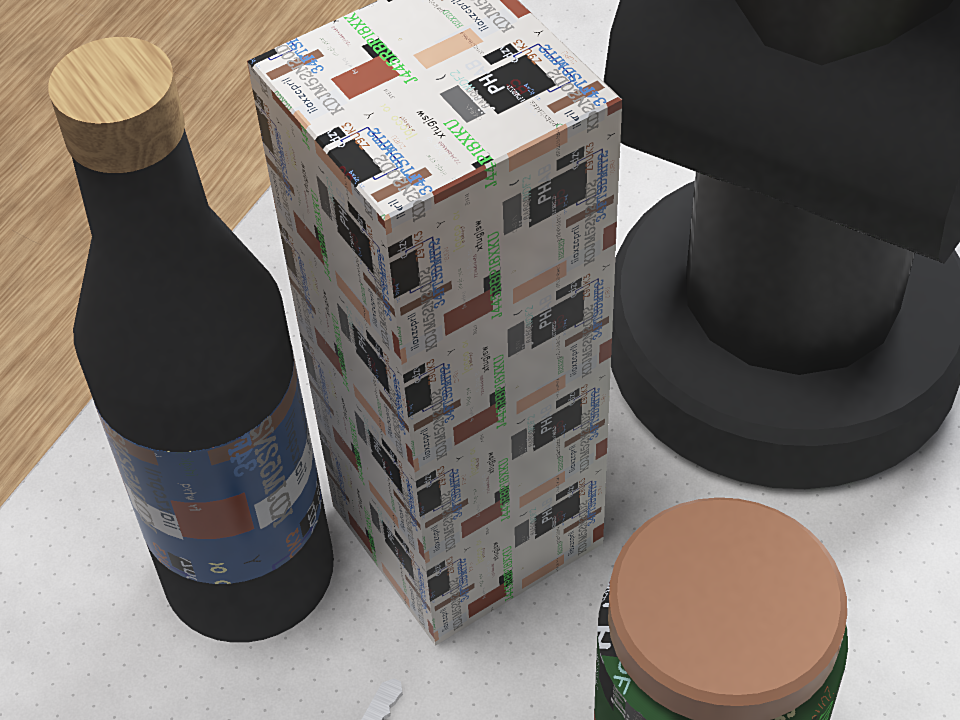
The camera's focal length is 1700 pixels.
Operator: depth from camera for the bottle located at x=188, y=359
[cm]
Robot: 45.9 centimeters
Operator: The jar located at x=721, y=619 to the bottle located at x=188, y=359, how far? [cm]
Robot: 15.7 centimeters
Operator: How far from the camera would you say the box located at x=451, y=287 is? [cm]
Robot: 43.6 centimeters
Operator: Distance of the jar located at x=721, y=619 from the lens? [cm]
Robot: 42.9 centimeters
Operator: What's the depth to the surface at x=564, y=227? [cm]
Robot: 44.7 centimeters
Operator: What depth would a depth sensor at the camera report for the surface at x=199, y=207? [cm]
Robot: 44.1 centimeters
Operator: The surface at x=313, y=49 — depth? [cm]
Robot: 43.8 centimeters
